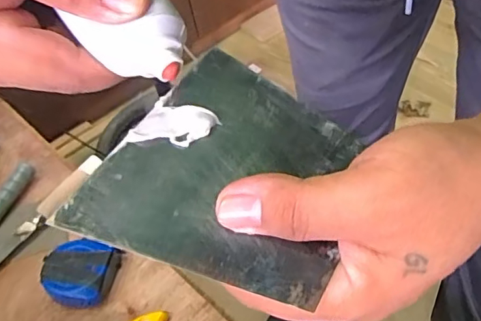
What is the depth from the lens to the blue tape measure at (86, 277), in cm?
60.3
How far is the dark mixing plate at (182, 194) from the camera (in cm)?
20.9
